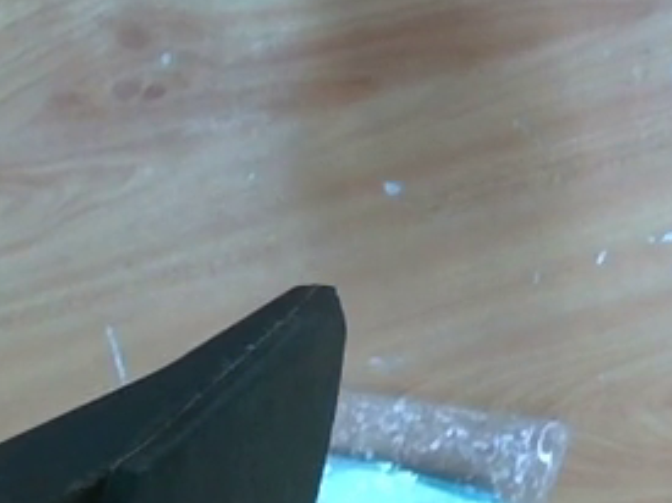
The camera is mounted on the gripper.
> what is distance of the spot at <624, 179> to the camera
I need it in metres.
Looks like 0.218 m.
> how far the spot at <509, 255> from the spot at <526, 487>
I need it in metres.
Roughly 0.057 m in a straight line.
> What's the distance from my viewpoint to the spot at <526, 487>? I need it in metres.
The camera is 0.244 m from the spot at <526, 487>.
> Taking depth into account, what's the distance between the spot at <345, 289> and the spot at <426, 303>? I need it in metres.
Just about 0.017 m.
> Tell me how far into the scene the spot at <441, 272> sits, measured from the camera. I need it in metres.
It's 0.229 m away.
> Would you say the spot at <509, 255> lies more than 0.5 m from where the camera is? (yes/no)
no
